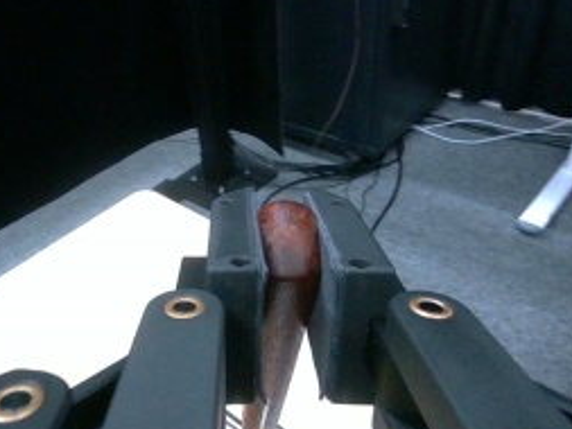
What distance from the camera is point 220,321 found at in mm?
67

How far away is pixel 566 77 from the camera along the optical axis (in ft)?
6.121

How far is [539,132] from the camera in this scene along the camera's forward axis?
1.914 metres

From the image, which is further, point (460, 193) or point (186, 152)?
point (186, 152)

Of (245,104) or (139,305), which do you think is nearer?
(139,305)

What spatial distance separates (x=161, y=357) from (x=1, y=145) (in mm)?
1322

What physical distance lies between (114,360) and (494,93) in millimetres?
1980

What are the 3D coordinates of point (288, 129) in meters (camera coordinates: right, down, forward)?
(0.003, -0.318, 1.852)

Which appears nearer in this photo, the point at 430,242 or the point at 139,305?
the point at 139,305

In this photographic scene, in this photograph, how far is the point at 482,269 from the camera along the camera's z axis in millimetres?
1404

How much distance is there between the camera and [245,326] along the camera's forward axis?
77mm

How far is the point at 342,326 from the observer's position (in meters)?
0.080

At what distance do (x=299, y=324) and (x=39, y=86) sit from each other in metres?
1.301

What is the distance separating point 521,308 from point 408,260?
30.0 cm

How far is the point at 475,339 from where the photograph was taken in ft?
0.217

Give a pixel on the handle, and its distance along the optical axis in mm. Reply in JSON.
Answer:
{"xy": [290, 235], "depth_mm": 91}

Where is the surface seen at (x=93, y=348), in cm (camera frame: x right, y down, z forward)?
(-20.6, 14.4, 50.7)

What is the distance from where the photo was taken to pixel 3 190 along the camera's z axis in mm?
1219
